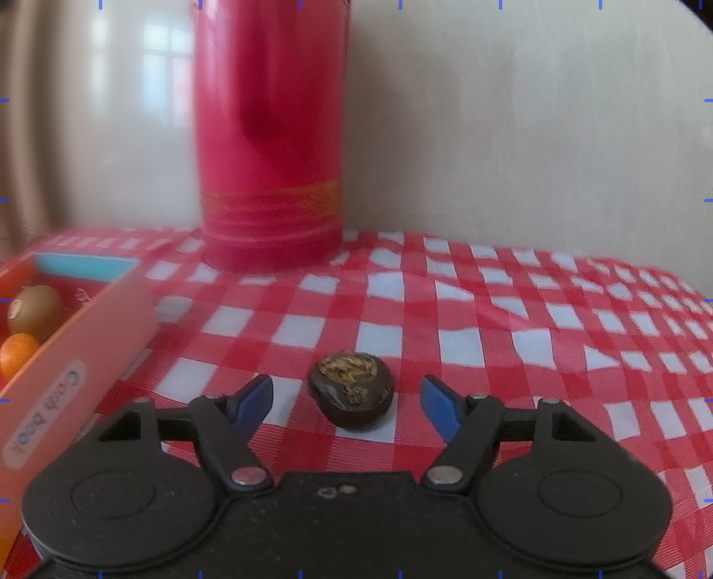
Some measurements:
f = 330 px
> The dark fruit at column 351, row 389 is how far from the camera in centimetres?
around 15.7 centimetres
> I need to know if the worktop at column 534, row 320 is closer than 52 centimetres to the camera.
yes
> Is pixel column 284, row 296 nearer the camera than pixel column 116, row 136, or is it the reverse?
pixel column 284, row 296
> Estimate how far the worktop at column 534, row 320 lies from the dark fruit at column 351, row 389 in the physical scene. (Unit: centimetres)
around 17.9 centimetres
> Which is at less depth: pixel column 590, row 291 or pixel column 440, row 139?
pixel column 590, row 291
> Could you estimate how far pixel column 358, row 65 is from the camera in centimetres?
around 32.0 centimetres
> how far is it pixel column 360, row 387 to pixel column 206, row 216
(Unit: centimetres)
around 23.3 centimetres
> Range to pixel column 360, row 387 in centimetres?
around 15.9 centimetres
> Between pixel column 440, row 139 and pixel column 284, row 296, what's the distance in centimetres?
around 26.5 centimetres
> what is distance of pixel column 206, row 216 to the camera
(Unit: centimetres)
around 29.5 centimetres
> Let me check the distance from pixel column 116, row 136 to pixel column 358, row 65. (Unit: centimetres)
around 39.8 centimetres
